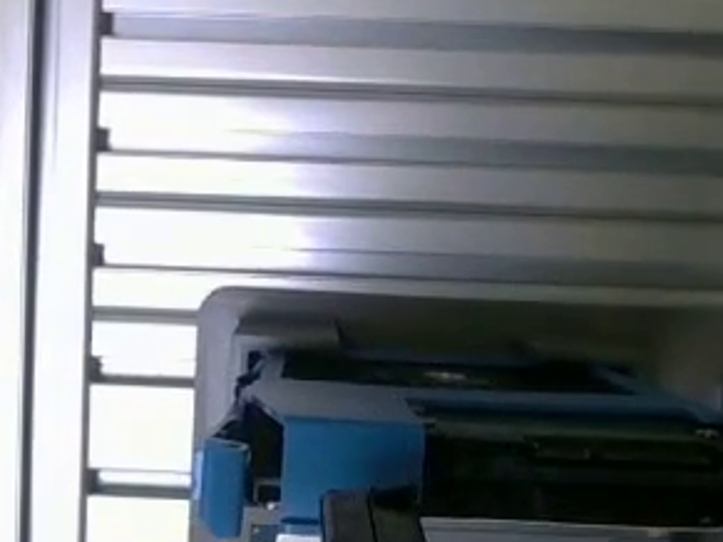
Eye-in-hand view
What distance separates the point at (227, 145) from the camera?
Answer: approx. 335 mm
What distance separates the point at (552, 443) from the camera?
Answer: approx. 194 mm
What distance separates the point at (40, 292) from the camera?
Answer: approx. 338 mm
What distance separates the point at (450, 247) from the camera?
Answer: approx. 340 mm
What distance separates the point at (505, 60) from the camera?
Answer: approx. 337 mm
